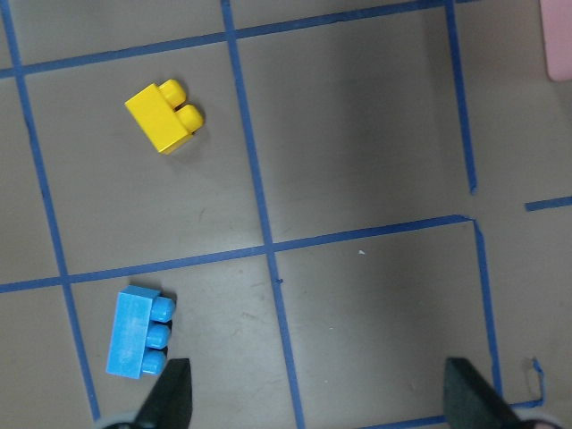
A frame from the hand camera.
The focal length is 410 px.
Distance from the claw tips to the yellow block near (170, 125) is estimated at thirty-four centimetres.
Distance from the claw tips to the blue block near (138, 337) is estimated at thirty-five centimetres.
